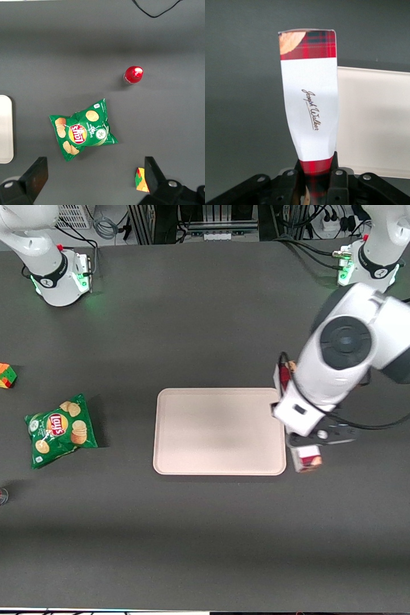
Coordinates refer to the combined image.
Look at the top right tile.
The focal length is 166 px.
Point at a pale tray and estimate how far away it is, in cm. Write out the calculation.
Position in the image: (397, 123)
Edges: (396, 177), (404, 72)
Size in pixels = √((404 − 396)² + (177 − 72)²) = 105 px
Physical size ≈ 26.6 cm
Distance = focal length × physical size / size in pixels = 166 × 26.6 / 105 = 42.1 cm
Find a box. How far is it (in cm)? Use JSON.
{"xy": [310, 103], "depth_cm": 11.6}
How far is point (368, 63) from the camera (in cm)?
36.5
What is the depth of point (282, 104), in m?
0.384
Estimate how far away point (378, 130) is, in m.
0.404
